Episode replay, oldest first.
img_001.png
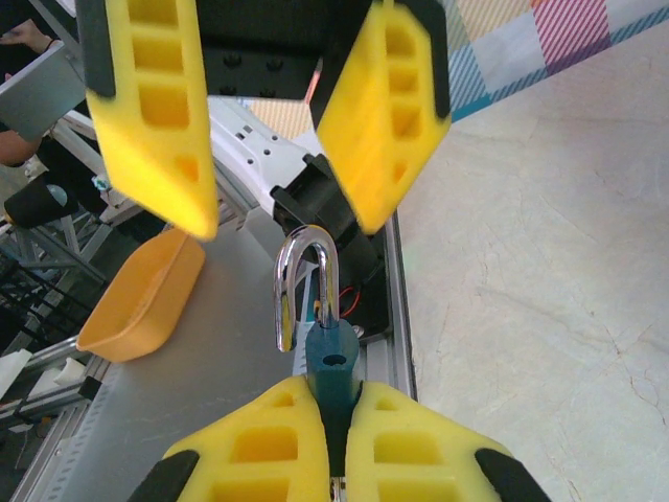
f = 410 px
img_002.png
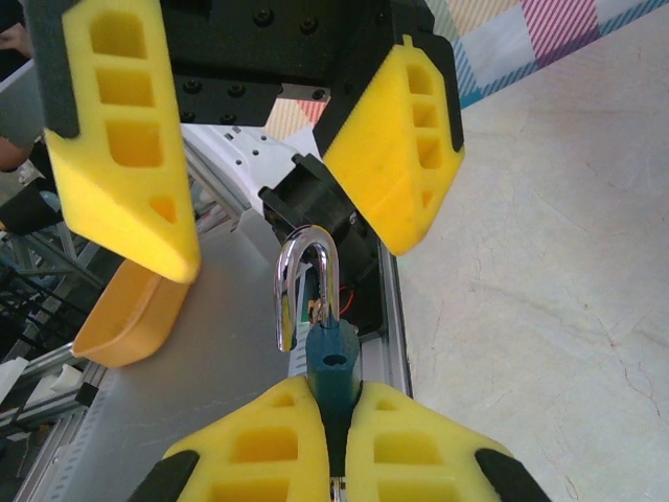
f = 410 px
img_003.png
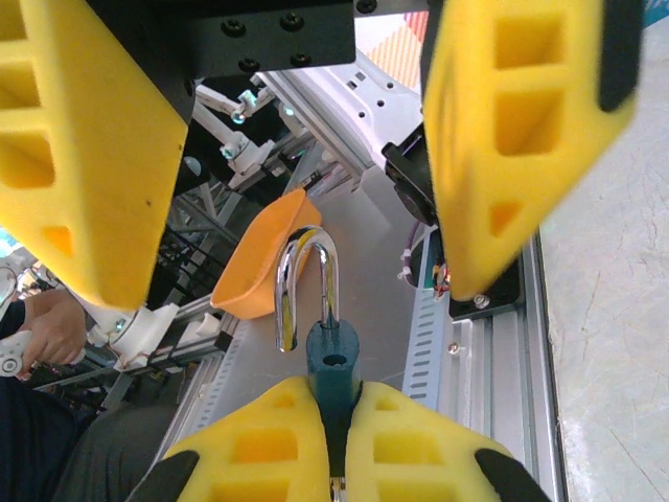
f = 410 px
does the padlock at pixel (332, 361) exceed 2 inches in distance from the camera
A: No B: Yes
B
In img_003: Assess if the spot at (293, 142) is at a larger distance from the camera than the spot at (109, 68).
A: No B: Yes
B
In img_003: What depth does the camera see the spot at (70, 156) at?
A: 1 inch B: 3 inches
B
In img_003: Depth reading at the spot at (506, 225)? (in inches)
3 inches
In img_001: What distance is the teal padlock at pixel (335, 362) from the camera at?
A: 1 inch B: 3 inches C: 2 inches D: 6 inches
B
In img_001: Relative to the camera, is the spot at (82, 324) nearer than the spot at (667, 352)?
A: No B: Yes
A
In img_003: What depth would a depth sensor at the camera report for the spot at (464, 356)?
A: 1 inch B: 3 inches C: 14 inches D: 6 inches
C
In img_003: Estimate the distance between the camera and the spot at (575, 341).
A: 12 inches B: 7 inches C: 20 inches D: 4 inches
A
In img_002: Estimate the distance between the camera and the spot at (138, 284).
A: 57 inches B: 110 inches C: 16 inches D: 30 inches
D
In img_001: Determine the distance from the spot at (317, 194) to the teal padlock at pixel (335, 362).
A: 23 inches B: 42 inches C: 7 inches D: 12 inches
D
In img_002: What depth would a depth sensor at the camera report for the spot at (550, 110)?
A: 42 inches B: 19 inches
B
